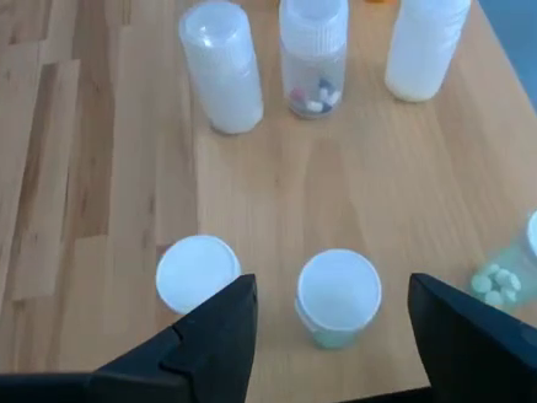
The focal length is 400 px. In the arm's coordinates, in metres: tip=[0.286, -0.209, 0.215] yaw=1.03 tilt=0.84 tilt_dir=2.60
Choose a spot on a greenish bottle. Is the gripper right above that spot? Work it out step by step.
Greenish bottle: at (339, 295)
Spot straight below the gripper: (336, 303)
Gap right in the picture ≈ 0.001 m
Gap up in the picture ≈ 0.003 m
Picture right, in the arm's axes = (cos(yaw), sin(yaw)) = (cos(1.03), sin(1.03)) = (0.515, 0.857)
Picture up, in the arm's axes = (-sin(yaw), cos(yaw)) = (-0.857, 0.515)
Move = gap right × picture right + gap up × picture up = 0.001 × (0.515, 0.857) + 0.003 × (-0.857, 0.515) = (-0.002, 0.002) m
New position = tip + move = (0.286, -0.209) + (-0.002, 0.002) = (0.284, -0.207) m
Distance to move = √((-0.002)² + 0.002²) = 0.003 m
Lined up (within 0.02 m)? 0.003 < 0.02, so yes
